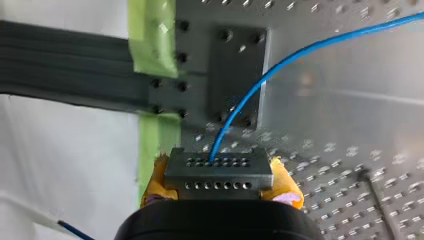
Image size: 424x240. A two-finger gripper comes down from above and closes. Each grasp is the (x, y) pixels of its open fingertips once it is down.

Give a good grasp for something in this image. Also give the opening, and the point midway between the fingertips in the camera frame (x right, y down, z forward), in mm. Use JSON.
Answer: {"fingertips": [[245, 76], [267, 97]], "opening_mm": 27, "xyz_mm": [38, -36, 265]}

